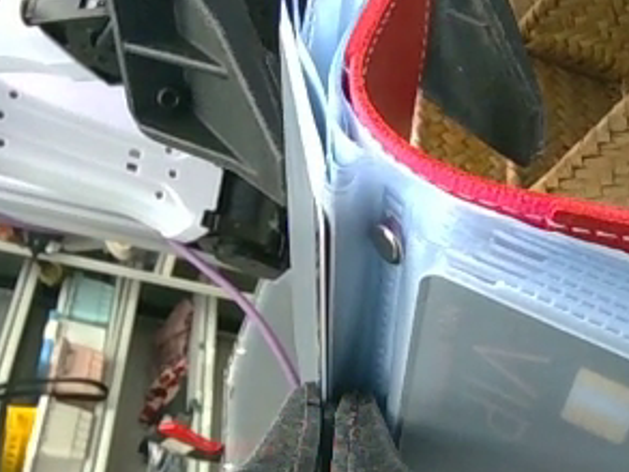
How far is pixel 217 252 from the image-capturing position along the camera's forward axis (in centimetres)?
64.8

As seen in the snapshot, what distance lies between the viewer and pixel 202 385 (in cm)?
293.7

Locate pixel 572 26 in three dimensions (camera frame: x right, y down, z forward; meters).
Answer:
(0.108, -0.087, 0.351)

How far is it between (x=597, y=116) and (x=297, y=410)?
0.277 metres

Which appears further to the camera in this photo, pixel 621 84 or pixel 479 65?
pixel 621 84

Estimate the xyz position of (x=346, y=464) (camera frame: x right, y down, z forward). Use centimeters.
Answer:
(0.4, 2.9, 10.3)

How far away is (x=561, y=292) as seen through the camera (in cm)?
10.4

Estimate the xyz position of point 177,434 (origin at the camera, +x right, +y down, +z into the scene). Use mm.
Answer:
(-188, 274, 1158)

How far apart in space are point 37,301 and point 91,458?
2.337 feet

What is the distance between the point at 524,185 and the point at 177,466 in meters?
2.433

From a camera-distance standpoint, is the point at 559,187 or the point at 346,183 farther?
the point at 559,187

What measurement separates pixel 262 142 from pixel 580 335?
0.104 m

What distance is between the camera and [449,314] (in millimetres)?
114

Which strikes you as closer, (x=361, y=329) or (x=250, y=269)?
(x=361, y=329)

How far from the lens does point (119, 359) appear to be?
109.25 inches

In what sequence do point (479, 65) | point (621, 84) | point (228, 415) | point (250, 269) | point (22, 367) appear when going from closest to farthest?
point (479, 65)
point (621, 84)
point (250, 269)
point (228, 415)
point (22, 367)

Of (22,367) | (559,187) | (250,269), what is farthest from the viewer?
(22,367)

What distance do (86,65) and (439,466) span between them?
0.310m

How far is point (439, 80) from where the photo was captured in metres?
0.237

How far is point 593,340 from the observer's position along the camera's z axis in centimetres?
10.6

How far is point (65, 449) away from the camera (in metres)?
2.441

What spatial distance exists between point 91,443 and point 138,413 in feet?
1.589

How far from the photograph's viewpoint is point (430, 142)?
459 millimetres
